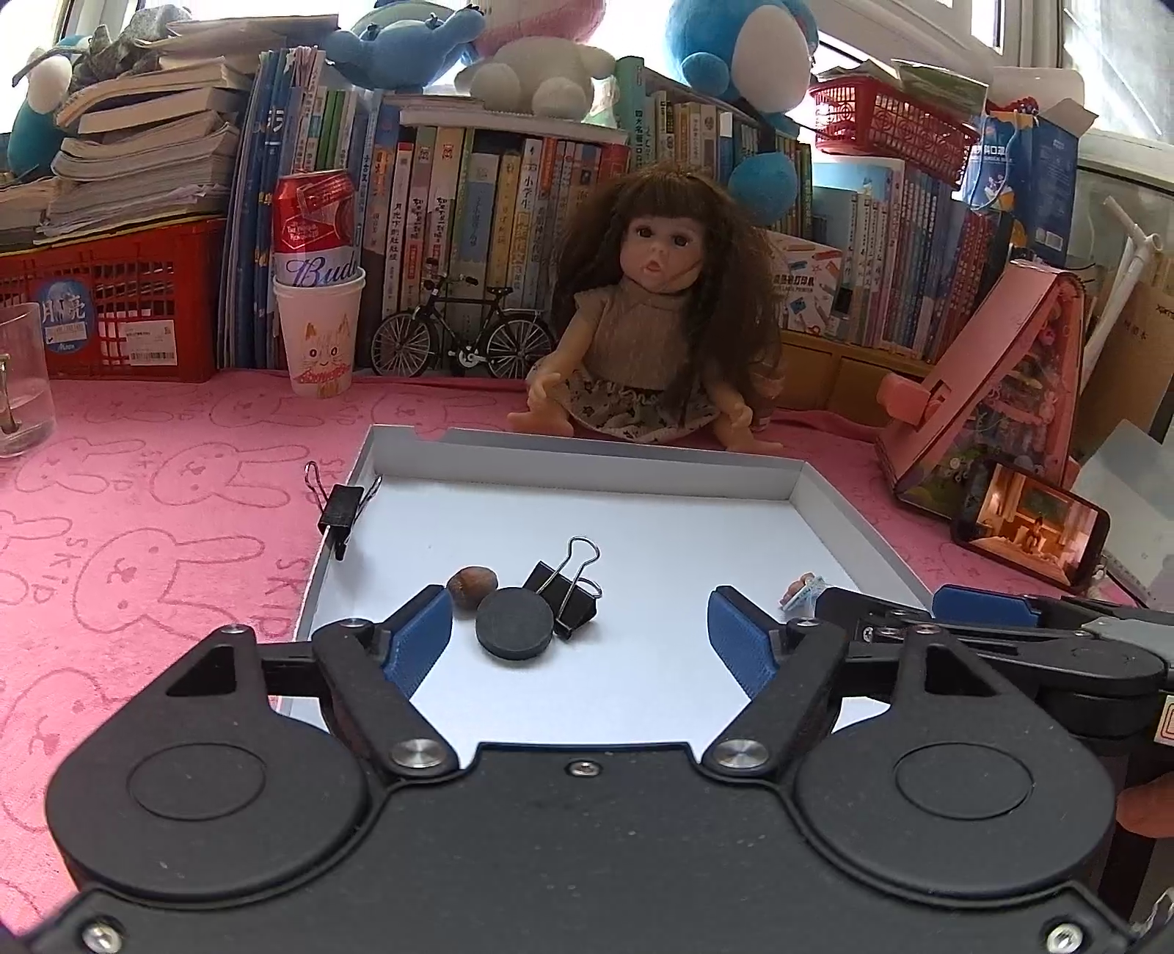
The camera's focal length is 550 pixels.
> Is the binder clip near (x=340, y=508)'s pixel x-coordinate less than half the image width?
Yes
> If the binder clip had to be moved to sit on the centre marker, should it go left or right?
Right
